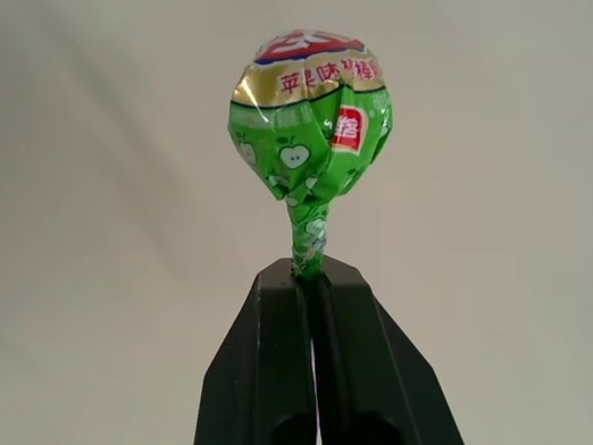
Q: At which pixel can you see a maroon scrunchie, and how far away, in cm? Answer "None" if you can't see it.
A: None
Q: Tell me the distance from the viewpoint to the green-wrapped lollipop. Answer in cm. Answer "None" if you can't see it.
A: 7.7
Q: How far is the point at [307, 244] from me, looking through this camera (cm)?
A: 8.5
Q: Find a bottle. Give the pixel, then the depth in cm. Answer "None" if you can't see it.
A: None
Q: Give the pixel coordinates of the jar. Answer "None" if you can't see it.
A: None
